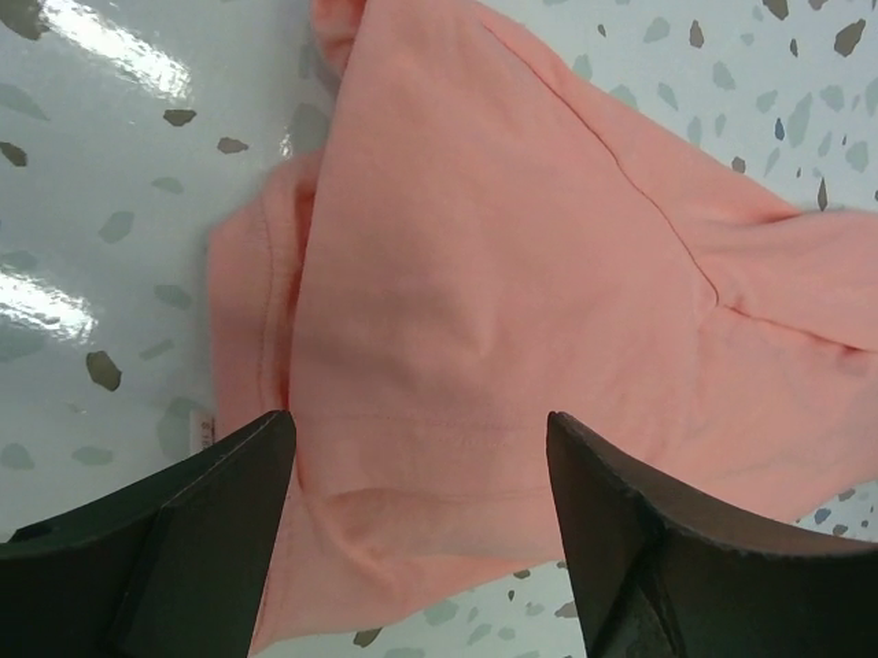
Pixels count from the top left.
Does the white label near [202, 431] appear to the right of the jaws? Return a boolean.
false
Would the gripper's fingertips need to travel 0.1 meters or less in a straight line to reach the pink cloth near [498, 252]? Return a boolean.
true
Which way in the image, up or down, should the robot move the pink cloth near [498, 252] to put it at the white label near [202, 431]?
down
